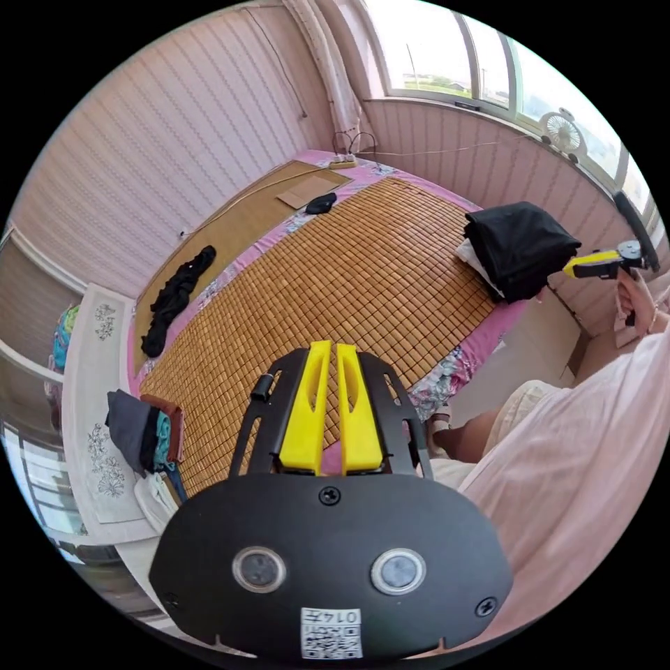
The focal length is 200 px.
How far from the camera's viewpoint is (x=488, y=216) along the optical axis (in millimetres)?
341

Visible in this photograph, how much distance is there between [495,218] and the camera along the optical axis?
0.331 metres
